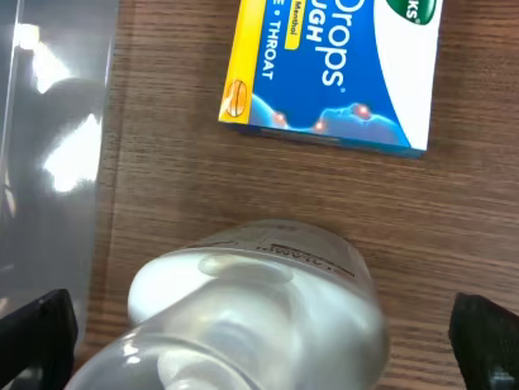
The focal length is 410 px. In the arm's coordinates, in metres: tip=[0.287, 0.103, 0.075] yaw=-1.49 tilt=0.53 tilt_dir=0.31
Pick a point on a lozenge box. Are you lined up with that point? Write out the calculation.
Lozenge box: pixel (332, 71)
Where the gripper would land: (300, 256)
Error right in the image: about 0.014 m
Error up in the image: about 0.073 m
Image right, in the arm's axes = (cos(yaw), sin(yaw)) = (cos(-1.49), sin(-1.49)) = (0.081, -0.997)
Image up, in the arm's axes = (-sin(yaw), cos(yaw)) = (0.997, 0.081)
Move = error right * image right + error up * image up = 0.014 * (0.081, -0.997) + 0.073 * (0.997, 0.081) = (0.074, -0.008) m
New position = tip + move = (0.287, 0.103) + (0.074, -0.008) = (0.361, 0.095) m
Length of the move = sqrt(0.074^2 + (-0.008)^2) = 0.074 m
Lined up (within 0.02 m)? 0.074 >= 0.02, so no
